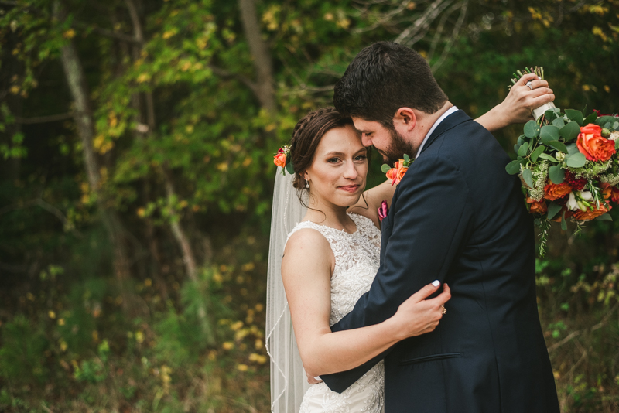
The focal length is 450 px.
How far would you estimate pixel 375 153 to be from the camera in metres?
5.62

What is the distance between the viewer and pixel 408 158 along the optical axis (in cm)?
203

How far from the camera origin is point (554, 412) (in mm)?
1943

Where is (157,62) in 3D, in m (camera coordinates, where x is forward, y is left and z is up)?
(5.55, 1.86, 1.77)

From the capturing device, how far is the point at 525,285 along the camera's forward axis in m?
1.87

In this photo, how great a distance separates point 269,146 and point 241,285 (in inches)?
119

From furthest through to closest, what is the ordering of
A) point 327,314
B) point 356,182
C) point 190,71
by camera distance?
point 190,71 → point 356,182 → point 327,314

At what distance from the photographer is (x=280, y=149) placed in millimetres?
2783

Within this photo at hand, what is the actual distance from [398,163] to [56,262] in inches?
329

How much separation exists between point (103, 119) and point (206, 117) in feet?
5.06

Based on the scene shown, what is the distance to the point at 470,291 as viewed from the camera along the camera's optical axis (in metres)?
1.79

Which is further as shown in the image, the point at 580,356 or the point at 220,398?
the point at 220,398

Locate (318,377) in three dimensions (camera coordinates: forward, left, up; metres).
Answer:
(2.36, -0.05, -0.89)

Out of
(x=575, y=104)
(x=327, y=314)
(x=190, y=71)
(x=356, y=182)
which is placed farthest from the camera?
(x=190, y=71)

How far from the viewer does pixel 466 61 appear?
17.1 ft

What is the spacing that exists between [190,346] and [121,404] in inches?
40.2

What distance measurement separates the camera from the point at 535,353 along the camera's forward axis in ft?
6.15

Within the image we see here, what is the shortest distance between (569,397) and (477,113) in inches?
121

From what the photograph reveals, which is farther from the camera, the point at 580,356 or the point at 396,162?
the point at 580,356

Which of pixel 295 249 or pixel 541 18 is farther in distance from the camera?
pixel 541 18

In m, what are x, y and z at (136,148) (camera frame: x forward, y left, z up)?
(6.52, 2.49, 0.84)

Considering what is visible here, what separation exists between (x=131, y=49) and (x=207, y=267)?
13.0 feet

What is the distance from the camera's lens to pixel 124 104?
5.97 meters
